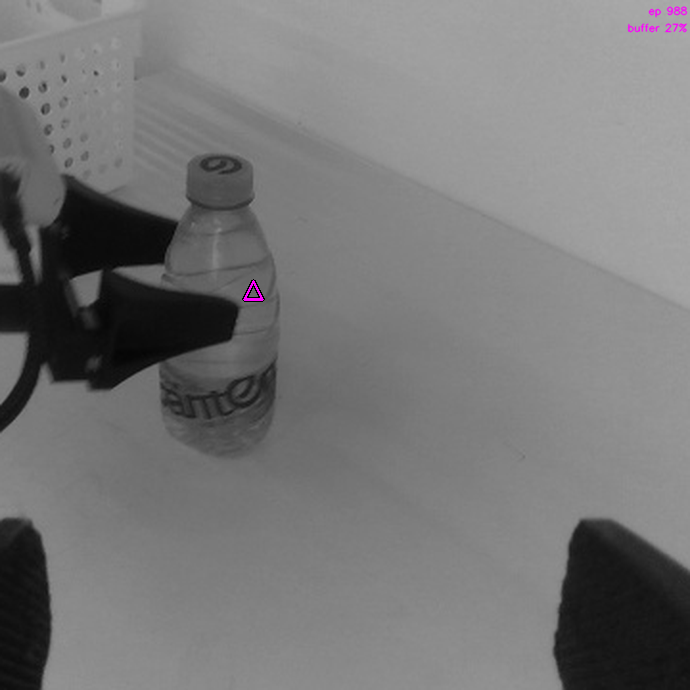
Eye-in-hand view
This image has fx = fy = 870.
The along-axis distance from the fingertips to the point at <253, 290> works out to 29.7cm.
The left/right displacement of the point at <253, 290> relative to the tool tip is 1.3cm left.
